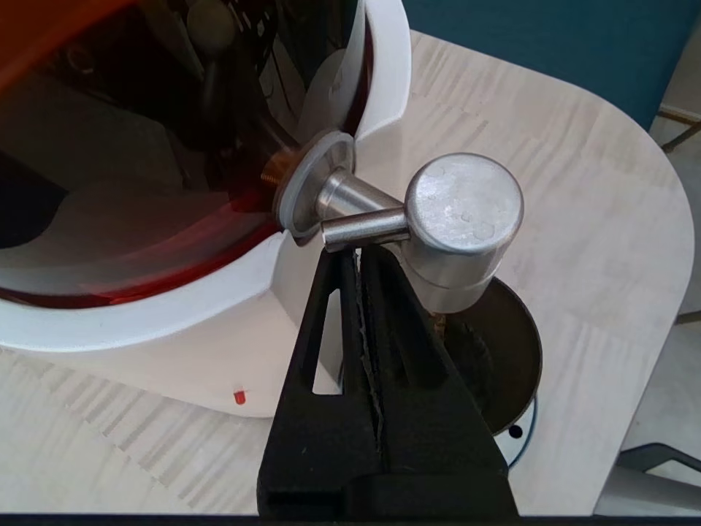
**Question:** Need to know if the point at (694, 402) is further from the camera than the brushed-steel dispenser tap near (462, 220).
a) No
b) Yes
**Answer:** b) Yes

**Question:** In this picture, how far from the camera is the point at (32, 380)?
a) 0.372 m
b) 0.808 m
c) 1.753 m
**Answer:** a) 0.372 m

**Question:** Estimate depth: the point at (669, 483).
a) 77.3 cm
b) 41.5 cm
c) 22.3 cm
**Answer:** a) 77.3 cm

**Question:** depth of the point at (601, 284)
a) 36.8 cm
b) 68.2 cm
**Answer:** a) 36.8 cm

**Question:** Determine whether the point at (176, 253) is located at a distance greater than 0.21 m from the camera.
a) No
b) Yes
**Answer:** a) No

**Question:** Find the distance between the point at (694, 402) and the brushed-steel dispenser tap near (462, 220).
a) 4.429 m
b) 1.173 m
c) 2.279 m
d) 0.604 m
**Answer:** b) 1.173 m

